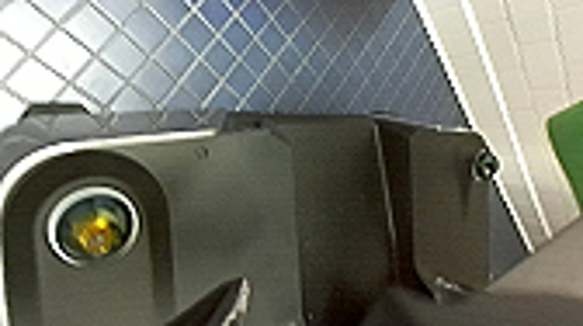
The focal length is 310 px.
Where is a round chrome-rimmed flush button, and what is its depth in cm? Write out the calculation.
Location: (95, 220)
Edges: (93, 189), (93, 258)
Size in pixels = 258 - 189 = 69 px
Real size ≈ 4.7 cm
Depth = focal length · real size / size in pixels = 310 · 4.7 / 69 = 21.1 cm
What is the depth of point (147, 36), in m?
0.47
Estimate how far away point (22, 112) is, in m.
0.39
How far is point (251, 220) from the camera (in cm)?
29.2
